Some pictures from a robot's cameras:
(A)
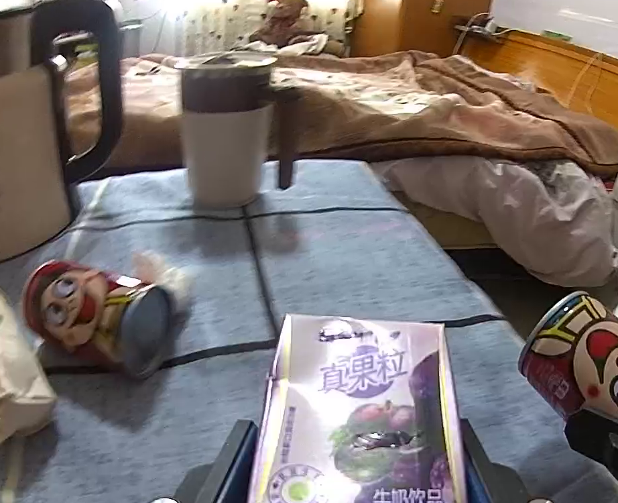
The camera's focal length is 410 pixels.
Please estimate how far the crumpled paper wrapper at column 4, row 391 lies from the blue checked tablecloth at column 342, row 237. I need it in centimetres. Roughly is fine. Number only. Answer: 27
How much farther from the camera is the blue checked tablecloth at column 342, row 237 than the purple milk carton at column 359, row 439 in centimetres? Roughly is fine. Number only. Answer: 25
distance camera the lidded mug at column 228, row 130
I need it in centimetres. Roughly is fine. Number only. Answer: 34
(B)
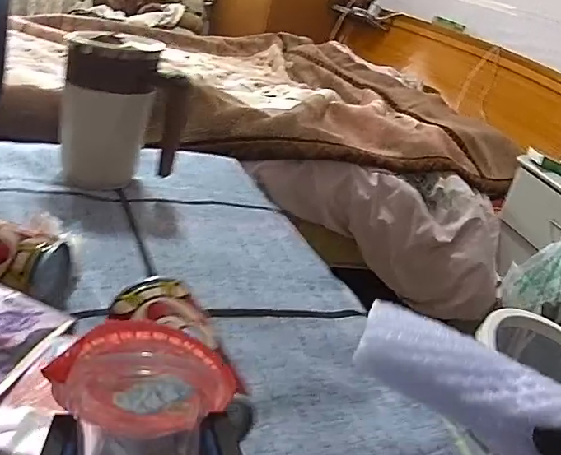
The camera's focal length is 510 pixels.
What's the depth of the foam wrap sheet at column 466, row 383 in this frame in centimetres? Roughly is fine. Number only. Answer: 18
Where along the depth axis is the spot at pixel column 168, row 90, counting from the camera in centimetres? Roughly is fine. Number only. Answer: 41
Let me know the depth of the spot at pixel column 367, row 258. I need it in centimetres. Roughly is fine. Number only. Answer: 106
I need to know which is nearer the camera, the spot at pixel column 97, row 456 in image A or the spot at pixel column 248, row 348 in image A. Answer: spot at pixel column 97, row 456 in image A
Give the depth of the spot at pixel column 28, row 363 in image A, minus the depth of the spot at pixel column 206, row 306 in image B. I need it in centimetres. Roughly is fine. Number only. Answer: -15
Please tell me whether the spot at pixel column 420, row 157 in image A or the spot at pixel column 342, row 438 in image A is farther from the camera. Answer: spot at pixel column 420, row 157 in image A
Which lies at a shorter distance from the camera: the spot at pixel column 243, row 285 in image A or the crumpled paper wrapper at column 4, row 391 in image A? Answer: crumpled paper wrapper at column 4, row 391 in image A
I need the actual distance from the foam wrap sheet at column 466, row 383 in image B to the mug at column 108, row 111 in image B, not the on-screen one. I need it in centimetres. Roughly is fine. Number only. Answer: 35
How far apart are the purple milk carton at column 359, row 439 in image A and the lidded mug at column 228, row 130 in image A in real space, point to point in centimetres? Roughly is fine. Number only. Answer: 31
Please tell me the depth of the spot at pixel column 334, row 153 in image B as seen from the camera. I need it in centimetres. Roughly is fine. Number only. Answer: 95
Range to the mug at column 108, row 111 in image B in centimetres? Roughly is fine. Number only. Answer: 41
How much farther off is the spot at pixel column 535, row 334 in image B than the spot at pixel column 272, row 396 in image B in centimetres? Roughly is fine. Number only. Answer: 22
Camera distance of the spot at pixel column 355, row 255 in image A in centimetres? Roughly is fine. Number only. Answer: 32
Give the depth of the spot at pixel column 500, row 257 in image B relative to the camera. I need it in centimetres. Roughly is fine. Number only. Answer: 117
